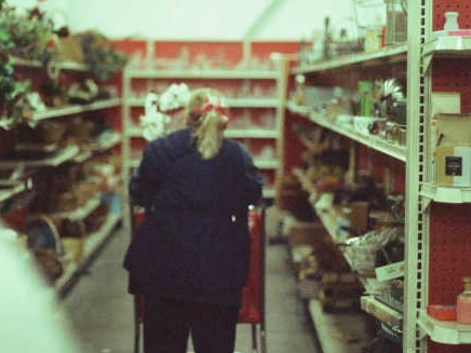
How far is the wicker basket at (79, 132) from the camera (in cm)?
738.3
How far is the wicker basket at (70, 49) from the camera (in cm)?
755.5
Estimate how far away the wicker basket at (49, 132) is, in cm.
601.2
